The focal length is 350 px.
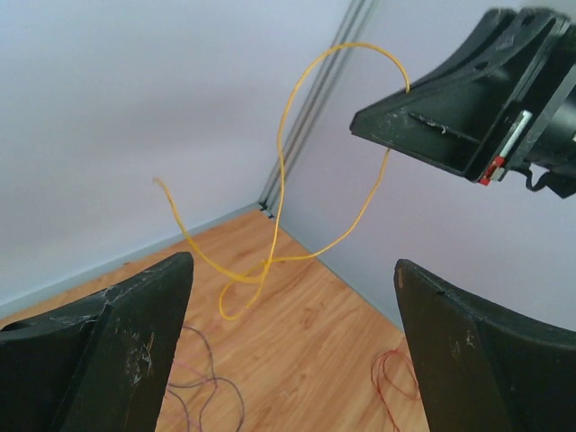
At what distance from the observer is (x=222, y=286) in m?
0.642

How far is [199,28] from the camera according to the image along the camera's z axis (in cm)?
43.3

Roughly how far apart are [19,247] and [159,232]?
23.8 centimetres

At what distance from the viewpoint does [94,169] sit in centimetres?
44.7

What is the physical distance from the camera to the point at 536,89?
0.683 ft

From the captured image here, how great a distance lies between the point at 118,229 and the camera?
0.557 m

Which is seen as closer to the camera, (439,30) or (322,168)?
(439,30)

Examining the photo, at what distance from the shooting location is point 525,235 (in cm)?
64.0

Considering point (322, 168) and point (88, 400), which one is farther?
point (322, 168)

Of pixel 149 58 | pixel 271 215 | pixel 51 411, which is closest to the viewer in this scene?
pixel 51 411

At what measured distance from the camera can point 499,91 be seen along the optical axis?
8.29 inches

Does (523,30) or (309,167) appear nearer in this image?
(523,30)

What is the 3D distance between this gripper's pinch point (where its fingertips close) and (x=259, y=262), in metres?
0.590

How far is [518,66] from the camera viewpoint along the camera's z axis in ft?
0.664

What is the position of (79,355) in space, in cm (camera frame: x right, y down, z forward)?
(-4.5, 2.9, 7.3)

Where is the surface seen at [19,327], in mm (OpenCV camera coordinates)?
(-56, 22, 71)

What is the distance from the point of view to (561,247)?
0.615 m

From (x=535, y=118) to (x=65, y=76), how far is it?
404mm

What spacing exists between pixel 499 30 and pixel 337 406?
0.539 meters

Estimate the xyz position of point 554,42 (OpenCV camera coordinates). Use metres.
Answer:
(0.148, -0.100, 0.196)

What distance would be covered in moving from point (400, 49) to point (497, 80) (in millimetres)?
521

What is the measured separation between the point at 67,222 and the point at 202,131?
237mm

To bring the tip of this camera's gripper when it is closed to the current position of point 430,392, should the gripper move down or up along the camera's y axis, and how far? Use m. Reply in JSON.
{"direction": "down", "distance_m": 0.035}

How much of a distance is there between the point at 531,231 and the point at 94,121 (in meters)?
0.715

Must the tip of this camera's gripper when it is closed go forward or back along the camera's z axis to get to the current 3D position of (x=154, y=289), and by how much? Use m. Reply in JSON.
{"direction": "back", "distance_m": 0.039}

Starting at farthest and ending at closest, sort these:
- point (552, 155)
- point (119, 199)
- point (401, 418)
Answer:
1. point (401, 418)
2. point (119, 199)
3. point (552, 155)

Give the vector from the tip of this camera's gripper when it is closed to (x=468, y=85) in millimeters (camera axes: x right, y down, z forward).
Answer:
(108, -100, 64)
